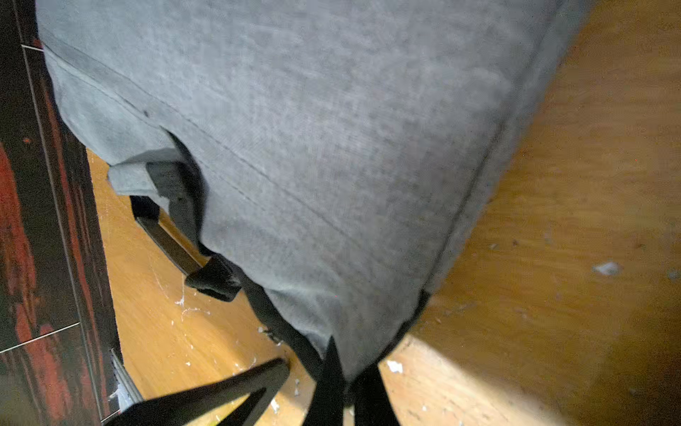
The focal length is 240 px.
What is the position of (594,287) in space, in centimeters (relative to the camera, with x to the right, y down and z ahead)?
(7.1, 2.0, 6.6)

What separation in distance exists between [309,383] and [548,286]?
0.135m

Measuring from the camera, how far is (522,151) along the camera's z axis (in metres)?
0.070

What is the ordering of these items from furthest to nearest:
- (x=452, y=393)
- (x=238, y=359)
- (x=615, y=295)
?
1. (x=238, y=359)
2. (x=452, y=393)
3. (x=615, y=295)

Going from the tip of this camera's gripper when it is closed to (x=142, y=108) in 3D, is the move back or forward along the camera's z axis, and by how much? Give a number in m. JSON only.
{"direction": "forward", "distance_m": 0.036}

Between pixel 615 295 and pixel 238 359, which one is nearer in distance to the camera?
pixel 615 295

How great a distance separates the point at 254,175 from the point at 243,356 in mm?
162

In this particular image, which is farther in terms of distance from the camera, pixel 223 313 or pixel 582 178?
pixel 223 313

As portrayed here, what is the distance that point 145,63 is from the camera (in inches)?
4.48

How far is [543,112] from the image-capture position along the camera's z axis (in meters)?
0.066

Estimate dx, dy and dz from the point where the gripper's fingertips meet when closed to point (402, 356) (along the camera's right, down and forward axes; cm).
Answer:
(2.7, 0.8, 0.9)

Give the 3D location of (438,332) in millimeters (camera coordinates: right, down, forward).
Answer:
(39, 44, 93)

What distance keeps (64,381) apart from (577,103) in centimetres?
82.0

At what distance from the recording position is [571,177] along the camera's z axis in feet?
0.214

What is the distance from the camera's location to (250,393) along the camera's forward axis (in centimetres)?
14.4

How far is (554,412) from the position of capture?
7.5 centimetres

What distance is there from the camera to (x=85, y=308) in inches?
19.09

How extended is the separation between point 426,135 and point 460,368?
0.271 ft

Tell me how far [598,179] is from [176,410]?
0.581 ft

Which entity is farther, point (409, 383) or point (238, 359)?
point (238, 359)

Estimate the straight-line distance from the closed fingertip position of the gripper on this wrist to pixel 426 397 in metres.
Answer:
0.042

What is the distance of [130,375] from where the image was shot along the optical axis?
45.6 centimetres

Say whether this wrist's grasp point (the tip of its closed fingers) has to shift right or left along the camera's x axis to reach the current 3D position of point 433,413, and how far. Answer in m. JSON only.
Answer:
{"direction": "right", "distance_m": 0.038}

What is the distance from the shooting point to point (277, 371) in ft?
0.488

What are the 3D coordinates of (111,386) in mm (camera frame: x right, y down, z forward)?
(-523, 371, 544)

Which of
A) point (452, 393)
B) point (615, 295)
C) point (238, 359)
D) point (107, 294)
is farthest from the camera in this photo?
point (107, 294)

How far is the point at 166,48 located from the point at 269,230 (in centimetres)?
8.5
